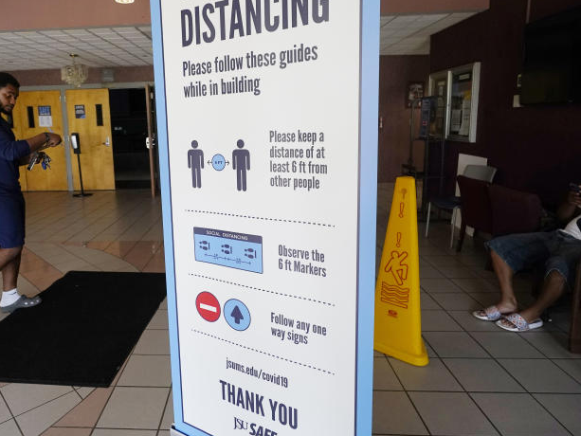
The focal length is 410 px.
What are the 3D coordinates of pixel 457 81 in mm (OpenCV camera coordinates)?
(2102, -1772, 5581)

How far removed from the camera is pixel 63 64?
727 centimetres

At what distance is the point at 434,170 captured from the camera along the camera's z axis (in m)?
6.58

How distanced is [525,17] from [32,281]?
5.26 meters

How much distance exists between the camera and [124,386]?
221 cm

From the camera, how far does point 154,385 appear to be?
2.24 m

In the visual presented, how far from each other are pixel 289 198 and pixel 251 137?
23cm

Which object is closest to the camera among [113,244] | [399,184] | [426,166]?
[399,184]

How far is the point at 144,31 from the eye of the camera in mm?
5011

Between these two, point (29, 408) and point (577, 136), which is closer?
point (29, 408)

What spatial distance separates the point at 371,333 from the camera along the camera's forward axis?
1274mm

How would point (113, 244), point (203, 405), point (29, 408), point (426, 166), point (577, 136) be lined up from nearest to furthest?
point (203, 405), point (29, 408), point (577, 136), point (113, 244), point (426, 166)

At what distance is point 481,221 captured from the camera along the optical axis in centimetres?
406

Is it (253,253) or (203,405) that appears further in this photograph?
(203,405)

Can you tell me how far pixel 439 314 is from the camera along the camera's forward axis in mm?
3233

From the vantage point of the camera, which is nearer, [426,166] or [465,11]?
[465,11]

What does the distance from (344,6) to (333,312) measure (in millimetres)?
867

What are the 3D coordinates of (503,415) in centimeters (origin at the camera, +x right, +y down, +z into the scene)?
(98, 92, 221)

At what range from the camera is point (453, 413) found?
2197 mm

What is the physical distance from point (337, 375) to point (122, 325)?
6.61 feet

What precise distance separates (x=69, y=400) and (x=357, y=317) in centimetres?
171

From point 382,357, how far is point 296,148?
1821 millimetres

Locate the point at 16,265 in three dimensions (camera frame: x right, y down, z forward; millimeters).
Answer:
(-2107, 375, 2904)
